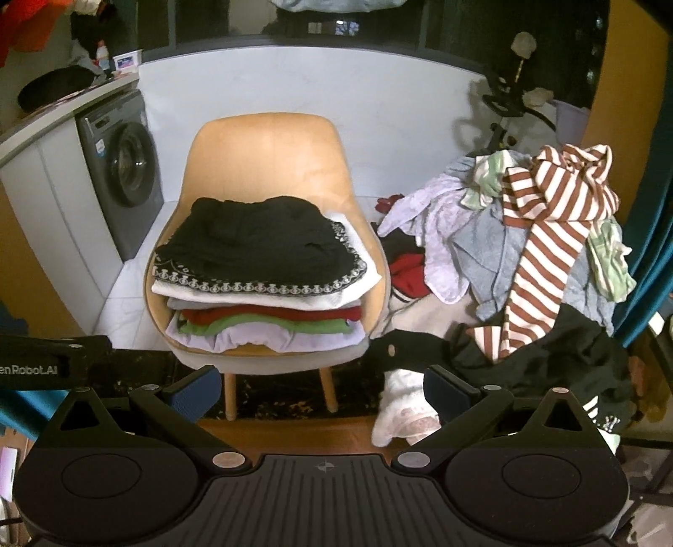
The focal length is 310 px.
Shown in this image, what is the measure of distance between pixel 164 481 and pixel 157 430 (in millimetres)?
23

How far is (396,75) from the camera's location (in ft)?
4.033

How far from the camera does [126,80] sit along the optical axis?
41.56 inches

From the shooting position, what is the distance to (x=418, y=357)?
1.155 feet

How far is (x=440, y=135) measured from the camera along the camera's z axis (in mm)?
1450

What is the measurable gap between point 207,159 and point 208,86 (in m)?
1.105

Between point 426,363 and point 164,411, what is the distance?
322 mm

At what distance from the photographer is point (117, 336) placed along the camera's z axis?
1031mm

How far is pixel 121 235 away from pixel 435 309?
1.342 meters

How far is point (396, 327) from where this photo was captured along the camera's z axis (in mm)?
380

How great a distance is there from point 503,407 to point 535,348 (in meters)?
0.292

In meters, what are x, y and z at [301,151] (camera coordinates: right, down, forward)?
(-0.037, -0.252, 0.528)

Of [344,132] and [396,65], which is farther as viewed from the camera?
[344,132]

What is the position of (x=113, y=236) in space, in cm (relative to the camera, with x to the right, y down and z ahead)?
(-92.6, -24.9, 116.9)

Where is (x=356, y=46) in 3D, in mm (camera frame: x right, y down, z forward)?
(163, -1176, 1173)

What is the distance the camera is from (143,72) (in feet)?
3.699

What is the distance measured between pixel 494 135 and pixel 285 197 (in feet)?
3.906

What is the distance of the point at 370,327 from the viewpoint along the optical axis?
16.64 inches

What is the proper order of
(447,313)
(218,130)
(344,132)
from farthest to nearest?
(344,132), (218,130), (447,313)

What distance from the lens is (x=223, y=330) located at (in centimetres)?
39.3

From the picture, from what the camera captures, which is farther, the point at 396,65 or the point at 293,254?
the point at 396,65

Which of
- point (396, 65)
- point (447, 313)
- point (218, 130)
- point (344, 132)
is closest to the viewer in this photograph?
point (447, 313)
